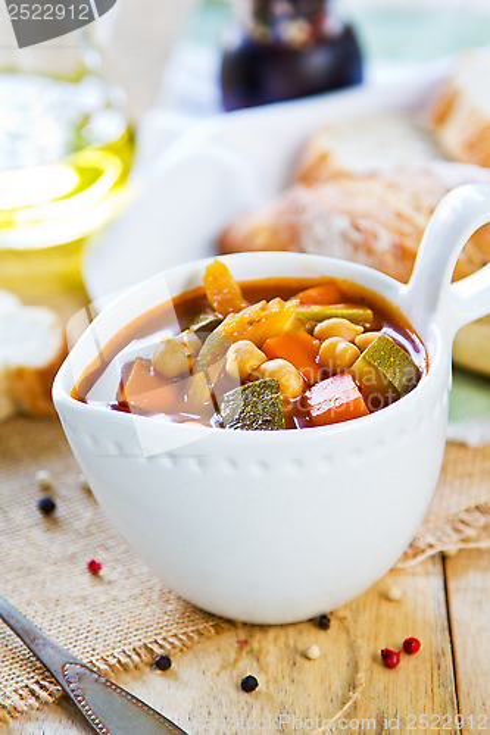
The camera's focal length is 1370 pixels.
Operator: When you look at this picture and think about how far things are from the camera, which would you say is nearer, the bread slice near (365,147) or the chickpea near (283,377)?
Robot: the chickpea
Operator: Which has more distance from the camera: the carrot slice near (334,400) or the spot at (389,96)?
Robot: the spot at (389,96)
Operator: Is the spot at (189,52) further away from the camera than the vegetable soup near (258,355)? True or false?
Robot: true
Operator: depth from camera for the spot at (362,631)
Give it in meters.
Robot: 0.397 m
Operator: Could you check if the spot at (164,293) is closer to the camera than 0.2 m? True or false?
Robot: false
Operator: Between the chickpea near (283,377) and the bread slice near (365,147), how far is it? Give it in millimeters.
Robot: 261 mm
